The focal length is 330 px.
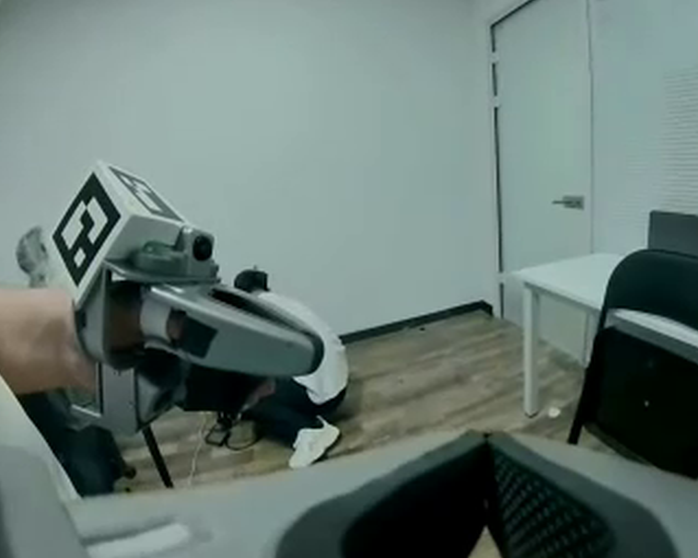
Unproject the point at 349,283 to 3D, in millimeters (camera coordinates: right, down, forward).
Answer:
(-3, 31, 2440)

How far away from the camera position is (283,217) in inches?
89.37

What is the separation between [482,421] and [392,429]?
442 millimetres

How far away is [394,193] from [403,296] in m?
0.775

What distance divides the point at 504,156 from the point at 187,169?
6.932 ft

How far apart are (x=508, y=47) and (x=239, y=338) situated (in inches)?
100.03

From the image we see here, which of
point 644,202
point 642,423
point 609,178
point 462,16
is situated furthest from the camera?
point 462,16

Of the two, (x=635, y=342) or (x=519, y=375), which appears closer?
(x=635, y=342)

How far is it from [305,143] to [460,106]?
117.7 cm

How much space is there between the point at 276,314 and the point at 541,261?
204.7cm

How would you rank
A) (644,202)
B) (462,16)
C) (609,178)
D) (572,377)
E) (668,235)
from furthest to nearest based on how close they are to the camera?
(462,16) > (572,377) > (609,178) > (644,202) > (668,235)

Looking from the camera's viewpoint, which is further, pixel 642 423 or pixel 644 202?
pixel 644 202

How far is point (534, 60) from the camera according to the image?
5.211 feet

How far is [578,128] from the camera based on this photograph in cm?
135.0

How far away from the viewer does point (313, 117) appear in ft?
7.077

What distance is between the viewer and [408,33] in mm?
2086

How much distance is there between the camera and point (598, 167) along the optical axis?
4.156 ft

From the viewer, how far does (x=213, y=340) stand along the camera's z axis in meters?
0.200

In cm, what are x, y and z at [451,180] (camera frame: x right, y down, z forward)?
(73.9, -75.6, 237.0)

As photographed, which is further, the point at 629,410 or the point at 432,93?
the point at 432,93

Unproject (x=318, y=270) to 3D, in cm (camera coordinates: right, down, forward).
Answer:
(-21.1, -5.9, 238.4)

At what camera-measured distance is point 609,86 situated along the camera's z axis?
3.605ft

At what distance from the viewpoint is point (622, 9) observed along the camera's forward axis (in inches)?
35.87
